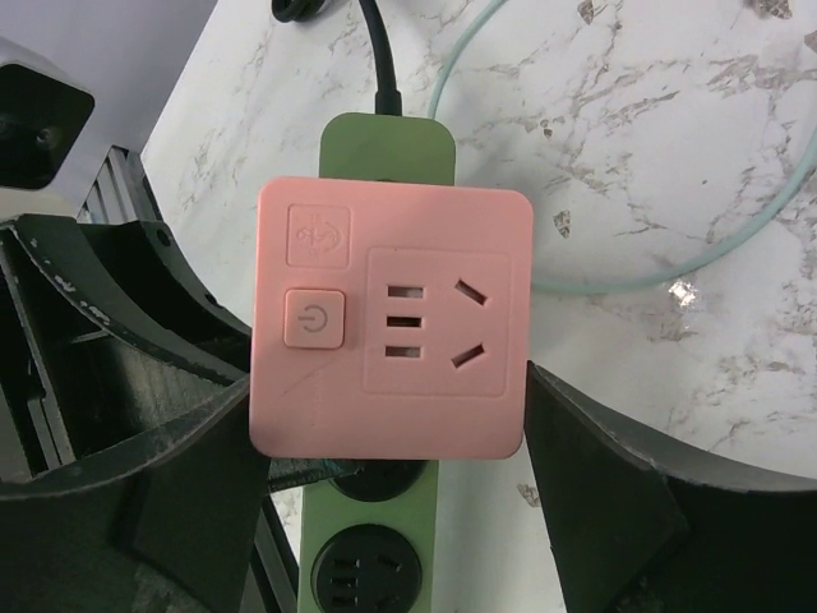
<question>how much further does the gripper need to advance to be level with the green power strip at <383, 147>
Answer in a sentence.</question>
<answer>Measured along the approach axis, the fingertips are short of the green power strip at <383, 147> by 0.064 metres.</answer>
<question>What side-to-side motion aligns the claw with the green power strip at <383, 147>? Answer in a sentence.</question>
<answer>The lateral move that lines the hand up with the green power strip at <383, 147> is 0.005 metres left.</answer>
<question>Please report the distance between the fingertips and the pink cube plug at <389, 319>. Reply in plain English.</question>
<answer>Distance from the fingertips to the pink cube plug at <389, 319>: 0.044 metres.</answer>
